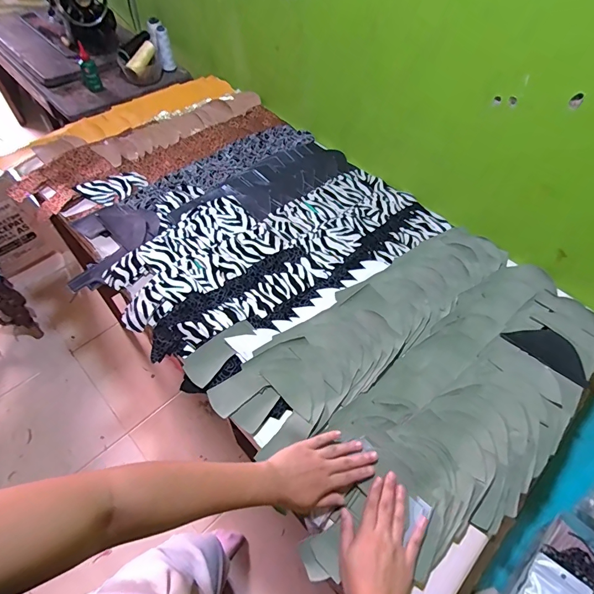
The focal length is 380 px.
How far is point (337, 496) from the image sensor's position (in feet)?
1.649

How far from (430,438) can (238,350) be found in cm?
32.1

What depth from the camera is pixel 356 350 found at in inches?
25.10

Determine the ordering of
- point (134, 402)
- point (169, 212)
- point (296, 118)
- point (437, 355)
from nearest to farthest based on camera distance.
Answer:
point (437, 355), point (169, 212), point (296, 118), point (134, 402)

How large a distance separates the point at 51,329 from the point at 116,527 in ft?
4.866

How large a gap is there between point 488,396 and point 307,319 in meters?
0.316

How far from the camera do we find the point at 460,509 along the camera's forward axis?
0.494m

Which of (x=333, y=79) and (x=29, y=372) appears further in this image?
(x=29, y=372)

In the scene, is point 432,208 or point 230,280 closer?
point 230,280

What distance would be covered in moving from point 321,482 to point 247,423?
5.57 inches

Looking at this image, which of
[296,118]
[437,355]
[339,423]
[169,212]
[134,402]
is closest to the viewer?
[339,423]

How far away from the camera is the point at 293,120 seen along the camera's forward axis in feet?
3.368

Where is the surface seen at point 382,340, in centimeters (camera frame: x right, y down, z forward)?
(14.6, 7.5, 64.9)

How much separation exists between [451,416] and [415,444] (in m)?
0.074

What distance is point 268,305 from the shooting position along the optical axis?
2.267 ft

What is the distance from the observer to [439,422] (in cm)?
57.1

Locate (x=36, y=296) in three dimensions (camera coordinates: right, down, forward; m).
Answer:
(-1.105, -0.004, 1.610)

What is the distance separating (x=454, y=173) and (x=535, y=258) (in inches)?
9.07

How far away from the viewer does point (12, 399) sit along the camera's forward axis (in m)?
1.359

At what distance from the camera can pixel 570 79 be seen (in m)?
0.555

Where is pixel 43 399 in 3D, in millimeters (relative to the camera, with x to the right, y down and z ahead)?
(-922, 371, 1381)

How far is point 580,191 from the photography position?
2.047 feet

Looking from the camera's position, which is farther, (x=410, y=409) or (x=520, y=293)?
(x=520, y=293)
